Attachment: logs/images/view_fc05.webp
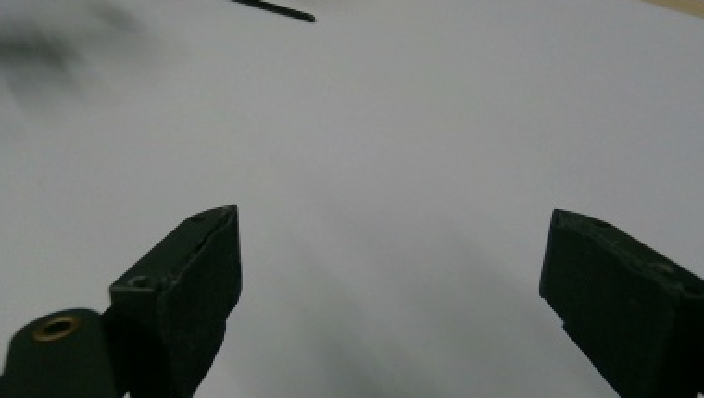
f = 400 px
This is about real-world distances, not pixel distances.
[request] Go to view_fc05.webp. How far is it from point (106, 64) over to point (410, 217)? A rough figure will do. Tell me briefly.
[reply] It's about 270 mm.
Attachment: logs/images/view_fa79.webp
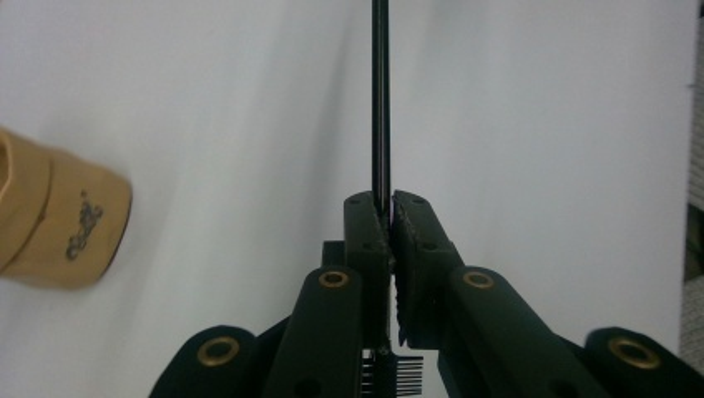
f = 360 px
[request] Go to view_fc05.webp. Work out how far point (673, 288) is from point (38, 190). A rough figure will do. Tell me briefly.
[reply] About 280 mm.
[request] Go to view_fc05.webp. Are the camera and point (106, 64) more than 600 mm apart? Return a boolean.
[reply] False
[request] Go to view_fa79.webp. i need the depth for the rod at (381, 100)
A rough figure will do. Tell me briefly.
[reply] The depth is 110 mm.
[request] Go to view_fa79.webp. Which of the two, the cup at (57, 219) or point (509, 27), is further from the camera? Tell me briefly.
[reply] That's point (509, 27).
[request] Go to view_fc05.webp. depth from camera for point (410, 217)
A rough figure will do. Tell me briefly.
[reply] Its depth is about 203 mm.
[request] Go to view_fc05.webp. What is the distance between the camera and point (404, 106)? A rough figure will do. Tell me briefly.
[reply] It's roughly 261 mm from the lens.
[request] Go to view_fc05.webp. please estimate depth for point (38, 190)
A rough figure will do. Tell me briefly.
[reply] Approximately 225 mm.
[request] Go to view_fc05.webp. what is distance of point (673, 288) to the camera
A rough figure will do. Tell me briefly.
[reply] That's 66 mm.
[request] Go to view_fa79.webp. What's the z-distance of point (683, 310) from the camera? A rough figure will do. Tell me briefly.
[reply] Point (683, 310) sits about 175 mm away.
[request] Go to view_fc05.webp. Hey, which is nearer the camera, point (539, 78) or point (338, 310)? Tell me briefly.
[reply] point (338, 310)
